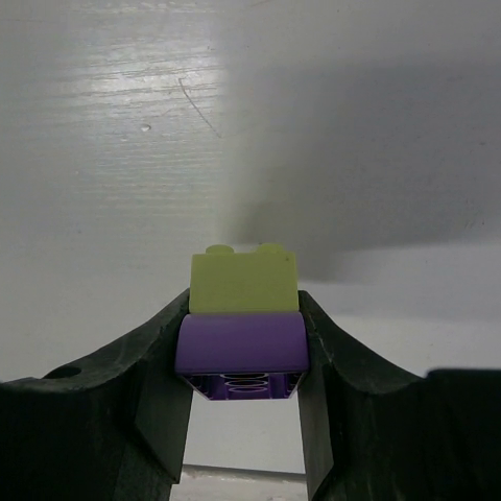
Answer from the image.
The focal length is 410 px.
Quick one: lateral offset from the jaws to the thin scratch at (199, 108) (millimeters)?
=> left: 14 mm
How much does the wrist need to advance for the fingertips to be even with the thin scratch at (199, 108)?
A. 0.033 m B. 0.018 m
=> A
